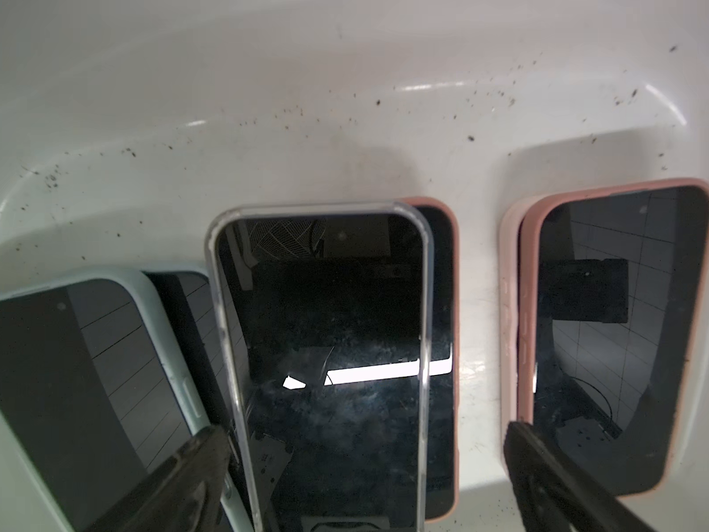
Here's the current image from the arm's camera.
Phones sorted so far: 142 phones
Give me the range from the camera to the pink-cased phone at <616, 323>.
12.9 centimeters.

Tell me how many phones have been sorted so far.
So far, 142 phones have been sorted.

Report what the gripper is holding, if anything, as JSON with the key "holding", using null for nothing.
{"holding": null}

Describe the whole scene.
Several phones in mint, clear and pink cases lie in a glossy white container, some of them stacked on others. Their dark screens reflect the surroundings, and small dark specks are scattered on the white surface. Two dark gripper fingers reach in from the bottom of the view.

Which is closer: the surface at <595, 217>, the surface at <491, 364>?
The surface at <595, 217>.

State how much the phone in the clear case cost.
The photo can't show what that phone cost, so I can't tell.

